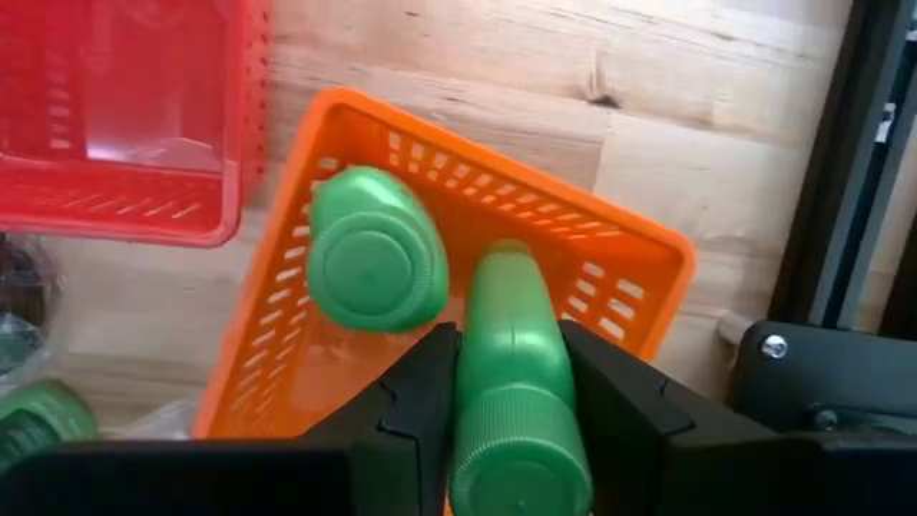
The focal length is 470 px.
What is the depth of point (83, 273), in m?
0.171
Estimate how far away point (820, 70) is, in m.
0.186
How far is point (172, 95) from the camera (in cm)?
16.2
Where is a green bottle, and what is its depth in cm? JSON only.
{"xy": [520, 466], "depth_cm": 6.5}
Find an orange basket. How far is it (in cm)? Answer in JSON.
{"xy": [297, 364], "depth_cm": 17.9}
